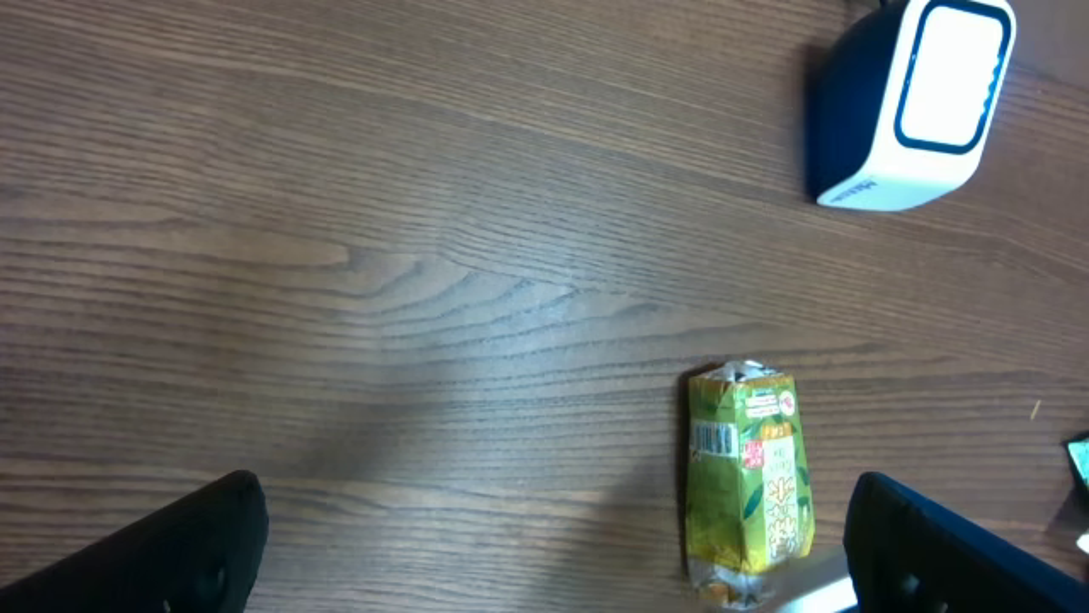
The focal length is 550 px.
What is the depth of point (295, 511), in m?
0.282
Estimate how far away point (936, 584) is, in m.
0.069
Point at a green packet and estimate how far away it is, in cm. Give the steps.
Location: (751, 525)
Endpoints: (688, 485), (809, 485)
Apparent size = 809 − 688 = 121 px
True size ≈ 6.9 cm
Distance from the camera = focal length × true size / apparent size = 550 × 6.9 / 121 = 31.4 cm
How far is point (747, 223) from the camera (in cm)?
37.7
